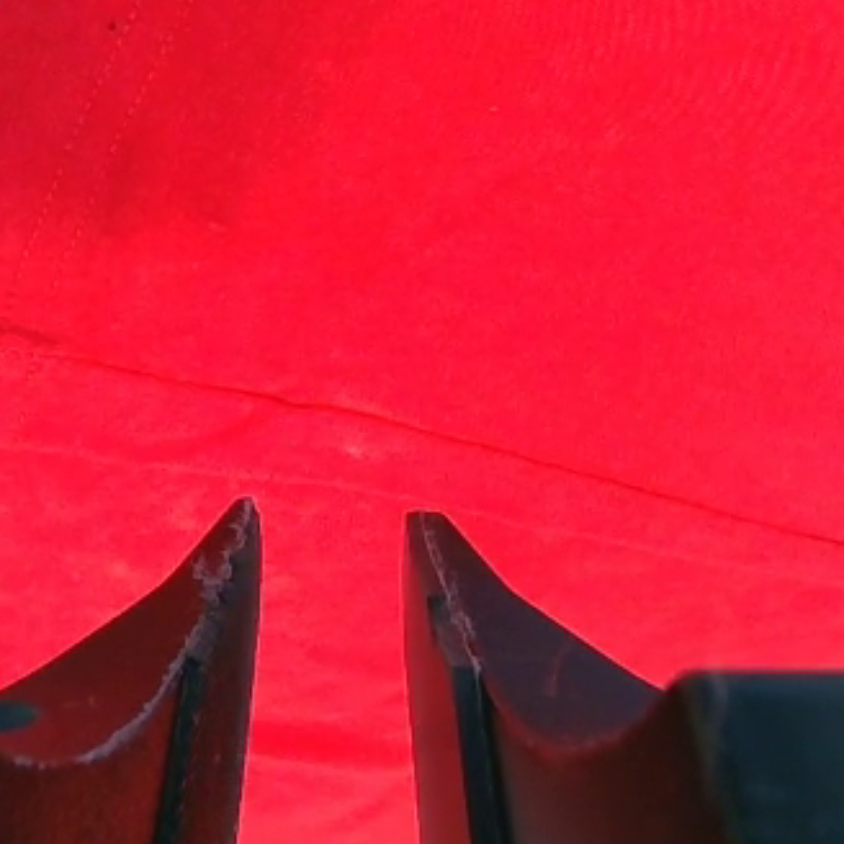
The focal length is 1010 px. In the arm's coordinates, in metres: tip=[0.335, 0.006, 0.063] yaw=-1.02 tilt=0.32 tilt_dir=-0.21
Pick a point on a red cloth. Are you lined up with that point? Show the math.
Red cloth: pixel (497, 147)
Going straight down, the gripper lands at: (280, 339)
Error right in the picture ≈ 0.038 m
Error up in the picture ≈ 0.034 m
Picture right, in the arm's axes = (cos(yaw), sin(yaw)) = (cos(-1.02), sin(-1.02)) = (0.523, -0.852)
Picture up, in the arm's axes = (-sin(yaw), cos(yaw)) = (0.852, 0.523)
Move = error right × picture right + error up × picture up = 0.038 × (0.523, -0.852) + 0.034 × (0.852, 0.523) = (0.049, -0.015) m
New position = tip + move = (0.335, 0.006) + (0.049, -0.015) = (0.384, -0.009) m
Length of the move = √(0.049² + (-0.015)²) = 0.051 m
Lined up (within 0.02 m)? 0.051 ≥ 0.02, so no
